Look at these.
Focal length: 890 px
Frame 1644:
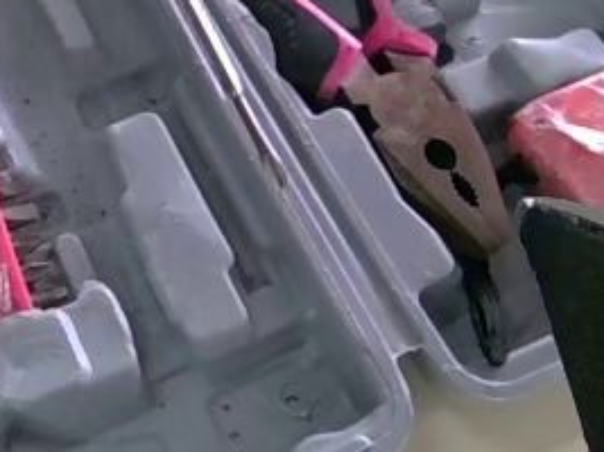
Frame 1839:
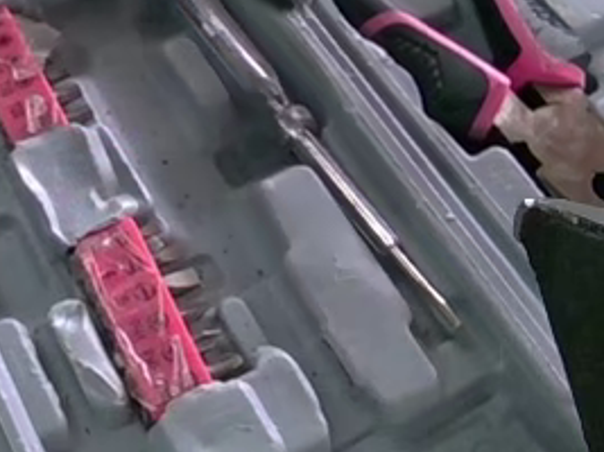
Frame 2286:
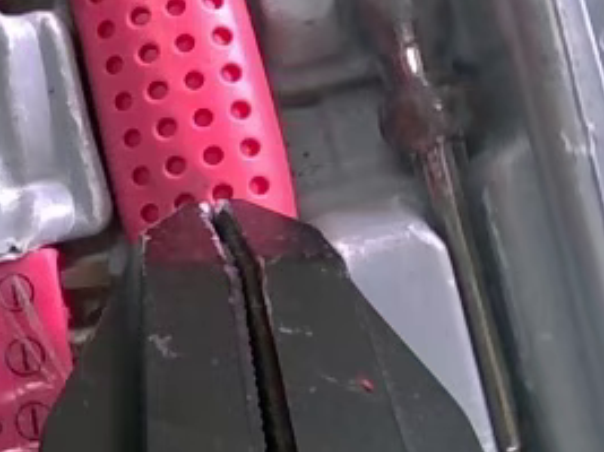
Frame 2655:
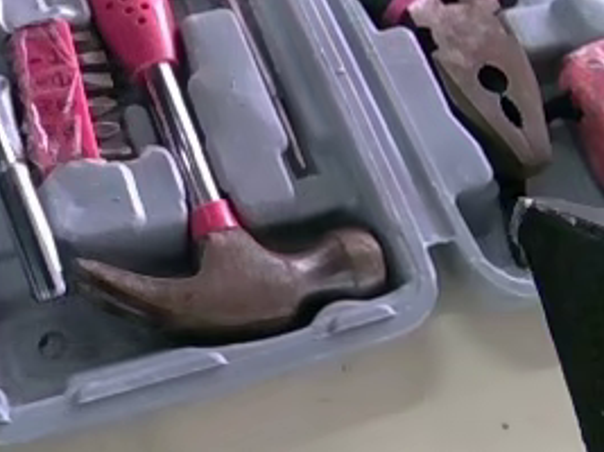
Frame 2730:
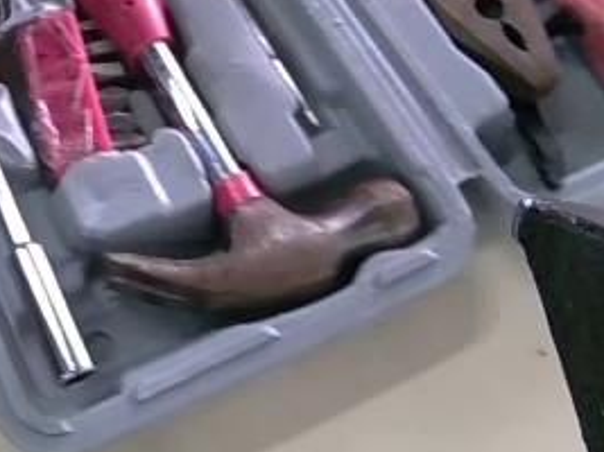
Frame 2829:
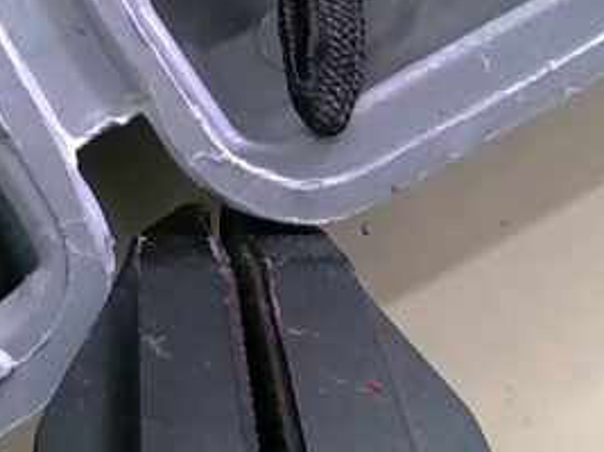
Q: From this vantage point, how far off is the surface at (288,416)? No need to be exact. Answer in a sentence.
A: The picture puts the surface at (288,416) at a depth of 7 cm.
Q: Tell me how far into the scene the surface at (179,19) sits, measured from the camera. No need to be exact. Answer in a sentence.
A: In this image, the depth of the surface at (179,19) is roughly 9 cm.
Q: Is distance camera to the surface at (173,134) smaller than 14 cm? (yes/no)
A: yes
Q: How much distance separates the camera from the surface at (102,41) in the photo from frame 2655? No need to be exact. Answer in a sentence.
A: The surface at (102,41) in the photo from frame 2655 lies at roughly 25 cm from the camera.
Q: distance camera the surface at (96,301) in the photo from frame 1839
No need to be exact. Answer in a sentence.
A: Looking through the camera, the surface at (96,301) in the photo from frame 1839 is about 21 cm away.
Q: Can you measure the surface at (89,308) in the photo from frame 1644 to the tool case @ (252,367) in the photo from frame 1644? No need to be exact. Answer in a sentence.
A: The vector from the surface at (89,308) in the photo from frame 1644 to the tool case @ (252,367) in the photo from frame 1644 has a length of 4 cm.
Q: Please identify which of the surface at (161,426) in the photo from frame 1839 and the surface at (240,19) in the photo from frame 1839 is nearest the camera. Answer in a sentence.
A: The surface at (161,426) in the photo from frame 1839 and the surface at (240,19) in the photo from frame 1839 differ in depth, and the closer of them is the surface at (161,426) in the photo from frame 1839.
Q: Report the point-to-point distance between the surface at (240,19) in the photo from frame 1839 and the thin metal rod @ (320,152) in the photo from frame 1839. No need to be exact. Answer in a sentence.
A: The real-world distance between the surface at (240,19) in the photo from frame 1839 and the thin metal rod @ (320,152) in the photo from frame 1839 is approximately 5 cm.
